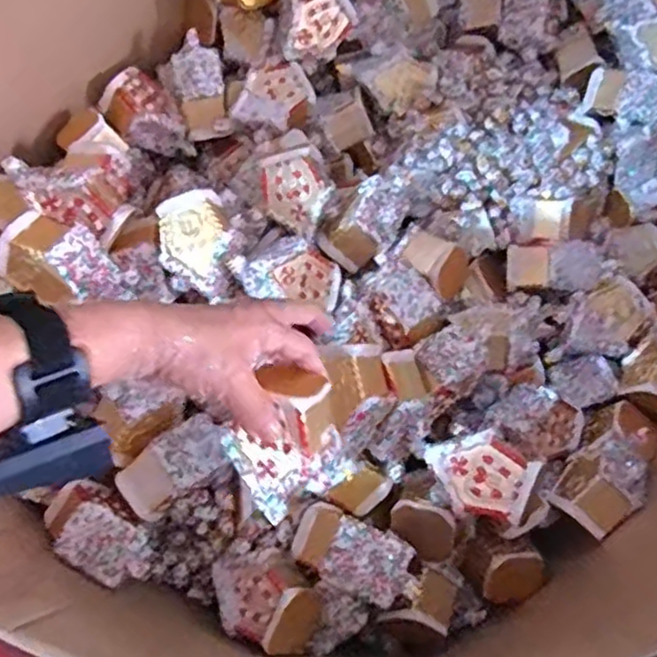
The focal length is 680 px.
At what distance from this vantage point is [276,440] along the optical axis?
0.423 metres

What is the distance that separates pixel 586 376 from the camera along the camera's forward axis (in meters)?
0.659

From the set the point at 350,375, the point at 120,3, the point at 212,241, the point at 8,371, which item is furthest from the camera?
the point at 120,3

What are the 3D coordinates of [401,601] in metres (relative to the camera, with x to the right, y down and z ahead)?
(0.059, 0.220, 0.549)

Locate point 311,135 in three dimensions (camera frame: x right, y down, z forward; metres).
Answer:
(-0.018, -0.204, 0.720)

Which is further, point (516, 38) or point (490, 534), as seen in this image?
point (516, 38)

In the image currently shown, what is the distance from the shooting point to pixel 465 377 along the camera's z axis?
1.880 ft

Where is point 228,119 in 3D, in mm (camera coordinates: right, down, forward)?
(-99, -206, 670)

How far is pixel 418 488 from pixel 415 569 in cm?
6.5

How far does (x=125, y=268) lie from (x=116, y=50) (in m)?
0.261

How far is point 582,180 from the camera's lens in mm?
697

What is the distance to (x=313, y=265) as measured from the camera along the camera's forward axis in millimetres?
583

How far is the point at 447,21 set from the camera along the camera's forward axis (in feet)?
2.577

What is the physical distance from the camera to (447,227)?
0.691m

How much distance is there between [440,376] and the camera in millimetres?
562

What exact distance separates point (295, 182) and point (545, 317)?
11.05 inches

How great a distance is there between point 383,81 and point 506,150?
0.145m

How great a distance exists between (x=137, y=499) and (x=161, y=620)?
0.397 feet

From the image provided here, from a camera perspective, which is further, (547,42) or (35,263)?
(547,42)

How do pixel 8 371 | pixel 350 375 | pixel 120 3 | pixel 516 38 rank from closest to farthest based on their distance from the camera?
pixel 8 371 → pixel 350 375 → pixel 120 3 → pixel 516 38

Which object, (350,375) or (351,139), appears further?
(351,139)

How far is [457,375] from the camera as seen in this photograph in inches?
22.27

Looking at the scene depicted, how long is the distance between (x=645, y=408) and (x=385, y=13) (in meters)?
0.468
